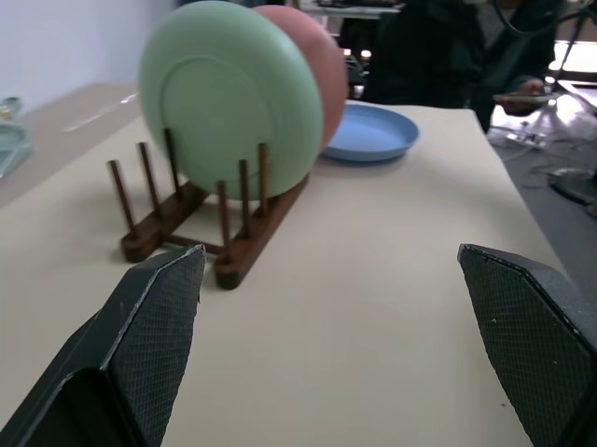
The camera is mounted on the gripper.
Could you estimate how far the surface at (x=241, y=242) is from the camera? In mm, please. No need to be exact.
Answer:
333
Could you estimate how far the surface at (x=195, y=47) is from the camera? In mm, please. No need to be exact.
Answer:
299
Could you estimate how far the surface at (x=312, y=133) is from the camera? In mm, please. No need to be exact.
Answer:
326
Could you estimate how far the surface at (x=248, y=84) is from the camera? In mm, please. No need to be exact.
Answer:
304
